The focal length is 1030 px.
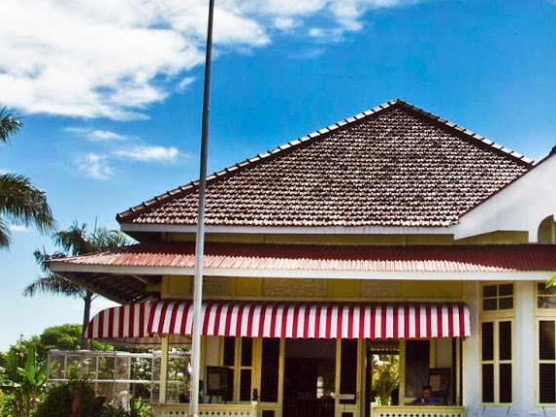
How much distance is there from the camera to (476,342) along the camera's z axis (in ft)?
68.1

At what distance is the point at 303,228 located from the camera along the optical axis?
74.1ft

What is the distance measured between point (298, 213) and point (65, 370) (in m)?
6.71

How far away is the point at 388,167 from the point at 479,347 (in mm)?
5760

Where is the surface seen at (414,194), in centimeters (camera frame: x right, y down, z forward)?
(314, -31, 2359)

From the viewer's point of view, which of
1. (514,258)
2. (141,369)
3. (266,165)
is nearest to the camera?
(514,258)

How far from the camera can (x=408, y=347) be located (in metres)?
22.7

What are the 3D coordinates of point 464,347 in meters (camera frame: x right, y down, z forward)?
(3.83, 2.88, 21.15)

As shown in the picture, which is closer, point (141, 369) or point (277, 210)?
point (277, 210)

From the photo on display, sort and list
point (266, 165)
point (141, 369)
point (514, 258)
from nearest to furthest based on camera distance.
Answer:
point (514, 258), point (266, 165), point (141, 369)

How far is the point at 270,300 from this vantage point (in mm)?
21914

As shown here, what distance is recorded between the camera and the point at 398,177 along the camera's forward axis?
24402 millimetres

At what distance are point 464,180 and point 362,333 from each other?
5.38m

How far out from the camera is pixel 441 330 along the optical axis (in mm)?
20206

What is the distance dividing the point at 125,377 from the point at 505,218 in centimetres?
1282

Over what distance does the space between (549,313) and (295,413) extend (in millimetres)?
6073

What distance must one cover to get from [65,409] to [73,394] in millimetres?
785

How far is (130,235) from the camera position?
23669 mm

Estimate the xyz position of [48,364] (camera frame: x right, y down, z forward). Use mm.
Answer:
(-6067, 4181, 29772)

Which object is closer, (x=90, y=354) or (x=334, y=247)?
(x=334, y=247)

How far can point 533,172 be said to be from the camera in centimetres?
2144

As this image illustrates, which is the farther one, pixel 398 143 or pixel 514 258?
pixel 398 143

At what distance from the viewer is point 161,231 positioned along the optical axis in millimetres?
22914
